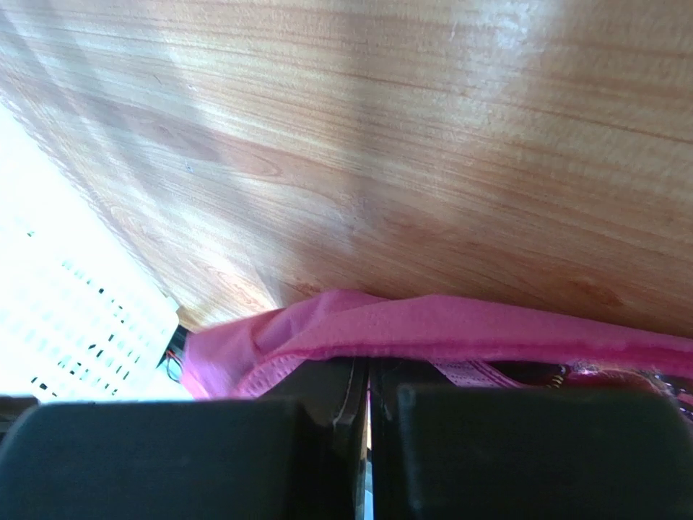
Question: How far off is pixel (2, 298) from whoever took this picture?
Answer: The depth of pixel (2, 298) is 24.4 centimetres.

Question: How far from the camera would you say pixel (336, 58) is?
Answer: Measured from the camera, pixel (336, 58) is 8.5 centimetres away.

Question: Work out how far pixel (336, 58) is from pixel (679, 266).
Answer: The direct distance between pixel (336, 58) and pixel (679, 266) works out to 6.8 centimetres.

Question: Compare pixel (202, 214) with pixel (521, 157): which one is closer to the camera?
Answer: Of pixel (202, 214) and pixel (521, 157), the camera is closer to pixel (521, 157).

